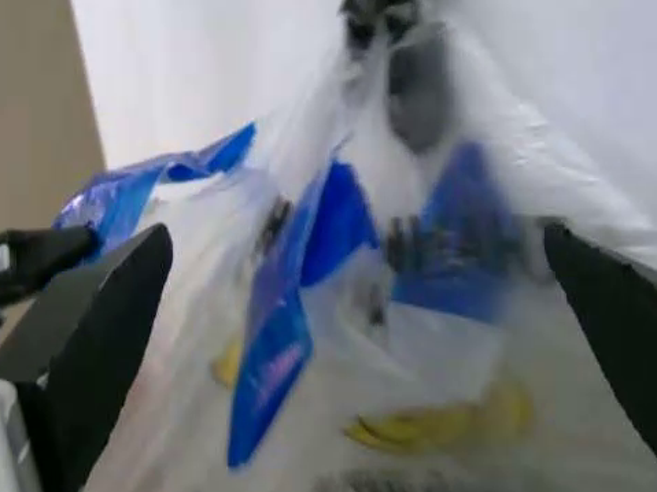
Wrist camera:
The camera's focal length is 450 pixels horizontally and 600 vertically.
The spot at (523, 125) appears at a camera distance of 10.2 inches.
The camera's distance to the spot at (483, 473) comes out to 11.9 inches.
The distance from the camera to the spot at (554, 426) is 10.7 inches.
